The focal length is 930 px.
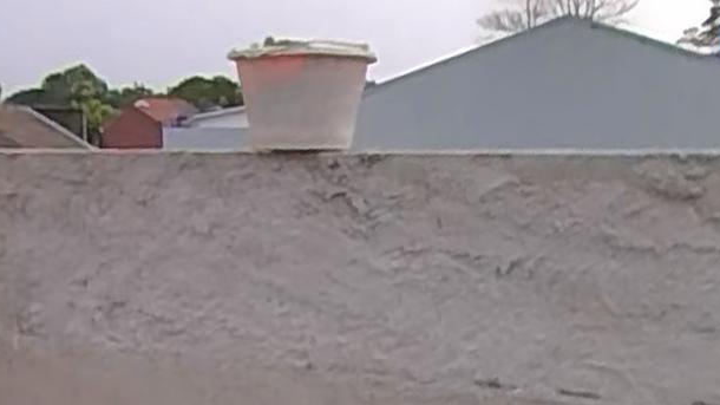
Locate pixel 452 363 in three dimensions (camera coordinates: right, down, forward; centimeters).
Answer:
(14.6, 25.3, 146.9)

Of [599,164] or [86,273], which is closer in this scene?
[599,164]

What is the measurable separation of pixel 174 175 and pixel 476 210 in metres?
0.540

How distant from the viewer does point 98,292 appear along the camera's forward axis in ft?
5.432

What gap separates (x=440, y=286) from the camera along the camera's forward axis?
4.774ft

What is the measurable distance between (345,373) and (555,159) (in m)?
0.493

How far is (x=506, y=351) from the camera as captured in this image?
4.705 feet

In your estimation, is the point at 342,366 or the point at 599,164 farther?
the point at 342,366

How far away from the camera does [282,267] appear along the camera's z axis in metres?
1.546

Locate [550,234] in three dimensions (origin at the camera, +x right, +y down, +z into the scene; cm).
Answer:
(28.0, 4.7, 138.5)

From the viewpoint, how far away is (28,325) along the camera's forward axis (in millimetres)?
1769

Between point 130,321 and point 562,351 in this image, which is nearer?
point 562,351

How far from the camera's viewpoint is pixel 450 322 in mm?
1457

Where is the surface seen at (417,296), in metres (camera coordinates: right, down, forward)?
(0.090, 0.150, 1.478)

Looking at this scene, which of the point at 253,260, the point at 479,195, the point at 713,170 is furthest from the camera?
the point at 253,260

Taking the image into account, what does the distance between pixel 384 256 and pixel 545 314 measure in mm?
262

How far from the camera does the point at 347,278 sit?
1.507m

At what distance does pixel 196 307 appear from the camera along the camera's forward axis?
1630 millimetres

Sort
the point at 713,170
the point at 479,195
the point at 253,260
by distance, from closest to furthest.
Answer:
the point at 713,170
the point at 479,195
the point at 253,260

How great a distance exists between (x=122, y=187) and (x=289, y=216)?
330 millimetres

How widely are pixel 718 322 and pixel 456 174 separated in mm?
420

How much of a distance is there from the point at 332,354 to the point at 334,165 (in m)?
0.314

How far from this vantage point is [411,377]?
1498 millimetres
